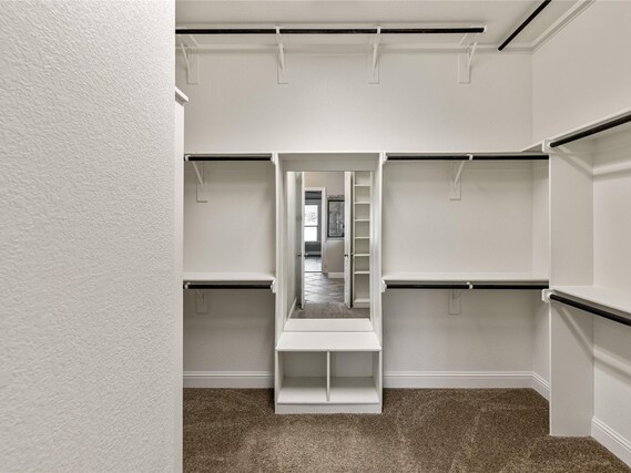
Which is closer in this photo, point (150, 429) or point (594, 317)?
point (150, 429)

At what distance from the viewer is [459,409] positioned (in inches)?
94.5

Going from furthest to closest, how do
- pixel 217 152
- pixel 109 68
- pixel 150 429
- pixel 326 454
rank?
pixel 217 152 → pixel 326 454 → pixel 150 429 → pixel 109 68

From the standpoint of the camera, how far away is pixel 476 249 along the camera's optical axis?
2.70m

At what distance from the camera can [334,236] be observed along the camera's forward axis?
2.91 metres

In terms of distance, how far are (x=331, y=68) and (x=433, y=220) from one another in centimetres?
139

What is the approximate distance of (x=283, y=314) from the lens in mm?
2614

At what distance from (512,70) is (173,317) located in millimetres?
2902

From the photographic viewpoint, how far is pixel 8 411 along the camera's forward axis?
0.43 meters

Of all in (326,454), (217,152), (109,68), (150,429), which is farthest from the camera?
(217,152)

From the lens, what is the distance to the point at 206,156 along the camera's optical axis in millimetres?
2496

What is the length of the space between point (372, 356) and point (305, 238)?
3.45 ft

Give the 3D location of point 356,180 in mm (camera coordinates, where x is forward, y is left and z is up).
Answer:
(2688, -311, 425)

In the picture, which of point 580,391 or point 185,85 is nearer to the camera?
point 580,391

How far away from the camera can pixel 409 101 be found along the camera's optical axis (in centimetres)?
268

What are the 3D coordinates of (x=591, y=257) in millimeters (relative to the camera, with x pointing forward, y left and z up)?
(2053, -1624, -124)

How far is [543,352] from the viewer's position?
2.53 metres

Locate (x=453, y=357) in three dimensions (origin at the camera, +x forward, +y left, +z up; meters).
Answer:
(2.72, -1.06, -0.93)

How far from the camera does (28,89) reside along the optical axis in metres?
0.46

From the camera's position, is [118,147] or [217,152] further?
[217,152]

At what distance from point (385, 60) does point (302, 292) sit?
6.22 ft

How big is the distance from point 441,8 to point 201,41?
1684 mm

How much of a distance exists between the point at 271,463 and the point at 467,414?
130 centimetres
